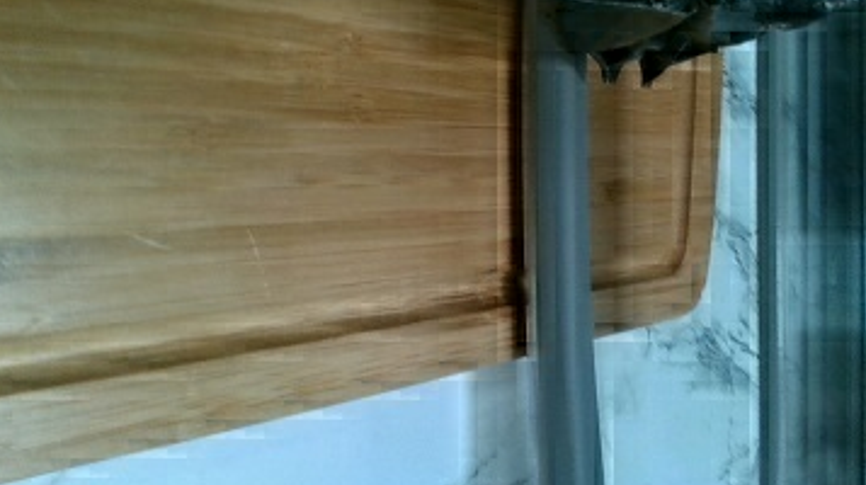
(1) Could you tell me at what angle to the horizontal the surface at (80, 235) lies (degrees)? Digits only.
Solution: 1
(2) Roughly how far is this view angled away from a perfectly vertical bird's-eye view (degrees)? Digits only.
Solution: 37
